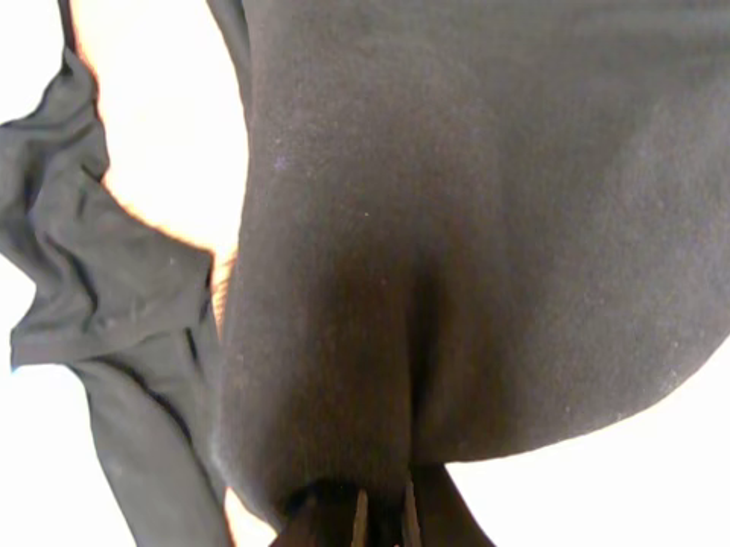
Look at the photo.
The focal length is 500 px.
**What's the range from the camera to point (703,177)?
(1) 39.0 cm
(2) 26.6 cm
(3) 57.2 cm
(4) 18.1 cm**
2

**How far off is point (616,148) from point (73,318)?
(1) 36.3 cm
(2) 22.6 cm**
1

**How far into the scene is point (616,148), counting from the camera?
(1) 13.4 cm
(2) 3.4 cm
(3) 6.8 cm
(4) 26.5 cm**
4

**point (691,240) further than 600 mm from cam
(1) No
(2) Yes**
1

